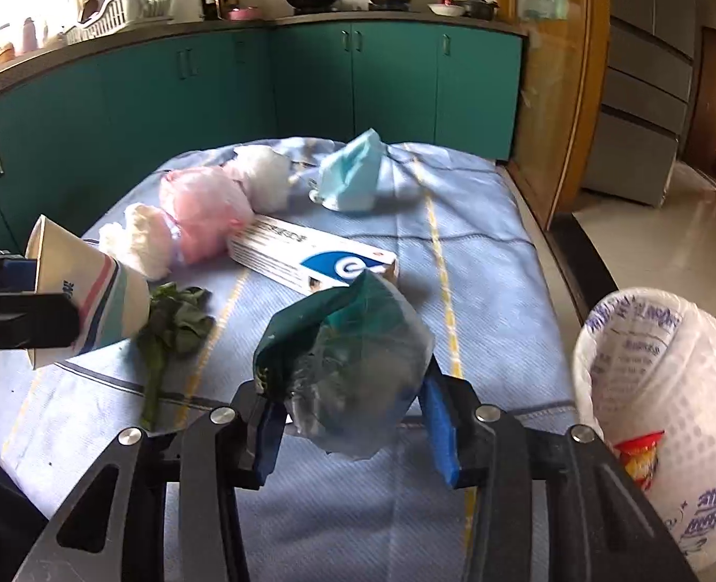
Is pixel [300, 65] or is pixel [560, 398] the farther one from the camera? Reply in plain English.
Pixel [300, 65] sits farther back.
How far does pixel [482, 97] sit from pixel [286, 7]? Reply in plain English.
Straight line: 1.36 m.
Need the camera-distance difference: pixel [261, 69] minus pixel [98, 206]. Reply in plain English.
Pixel [261, 69] sits 0.69 m further back.
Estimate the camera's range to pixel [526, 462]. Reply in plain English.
The depth is 0.06 m.
